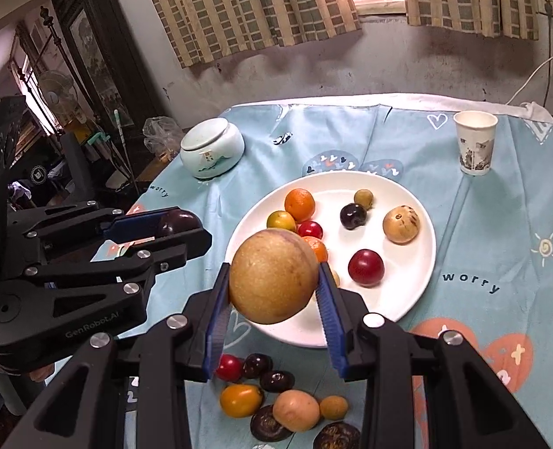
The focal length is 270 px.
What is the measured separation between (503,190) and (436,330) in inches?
9.08

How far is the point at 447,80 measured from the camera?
0.758 m

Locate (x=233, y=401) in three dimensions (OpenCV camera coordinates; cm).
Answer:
(-4.2, 17.4, 22.1)

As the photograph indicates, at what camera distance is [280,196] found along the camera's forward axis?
0.397 metres

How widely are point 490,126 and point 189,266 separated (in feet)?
1.576

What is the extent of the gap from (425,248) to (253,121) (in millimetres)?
519

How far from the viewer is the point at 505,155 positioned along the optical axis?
12.29 inches

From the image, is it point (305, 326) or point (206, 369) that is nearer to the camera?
point (206, 369)

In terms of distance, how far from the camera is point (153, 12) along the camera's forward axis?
3.238 feet

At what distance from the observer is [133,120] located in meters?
1.399

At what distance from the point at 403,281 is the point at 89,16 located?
5.901ft

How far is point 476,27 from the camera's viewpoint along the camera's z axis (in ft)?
1.468

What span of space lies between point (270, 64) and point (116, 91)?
3.214 feet

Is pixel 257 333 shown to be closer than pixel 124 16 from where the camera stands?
Yes

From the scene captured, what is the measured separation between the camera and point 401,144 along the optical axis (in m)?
0.415

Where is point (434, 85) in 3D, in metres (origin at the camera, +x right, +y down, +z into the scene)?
(0.607, -0.516, 0.801)

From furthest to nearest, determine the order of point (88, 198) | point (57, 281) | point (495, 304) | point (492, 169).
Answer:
point (88, 198) → point (492, 169) → point (495, 304) → point (57, 281)

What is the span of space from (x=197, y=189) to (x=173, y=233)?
15.34 inches

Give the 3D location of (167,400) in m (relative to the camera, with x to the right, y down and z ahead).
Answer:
(-0.023, 0.038, 0.046)

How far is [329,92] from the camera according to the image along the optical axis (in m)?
1.045

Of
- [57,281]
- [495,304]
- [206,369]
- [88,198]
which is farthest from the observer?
[88,198]

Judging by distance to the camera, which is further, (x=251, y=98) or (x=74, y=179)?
(x=74, y=179)

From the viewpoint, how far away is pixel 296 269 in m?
0.098
